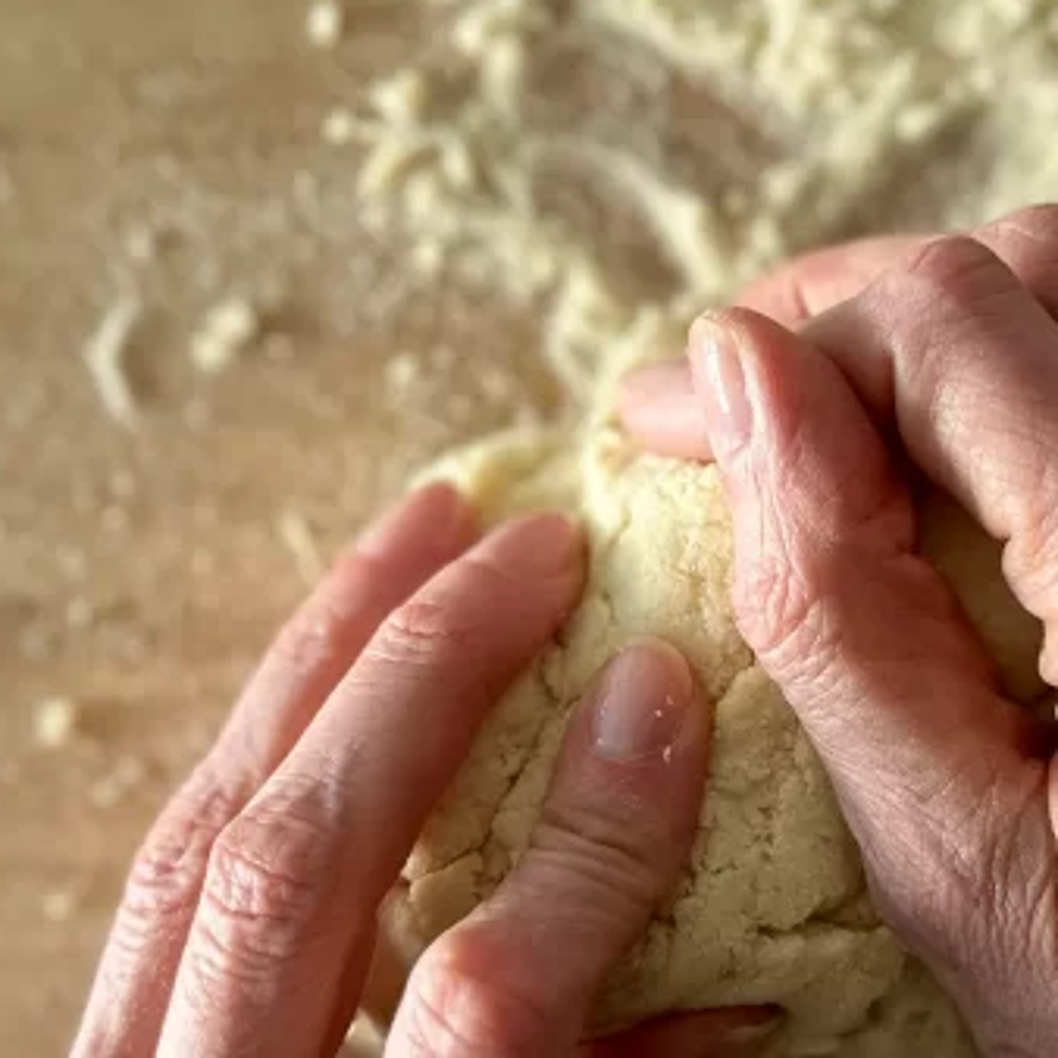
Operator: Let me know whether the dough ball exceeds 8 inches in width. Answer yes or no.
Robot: no
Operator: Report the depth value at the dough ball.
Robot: Around 15.5 inches.
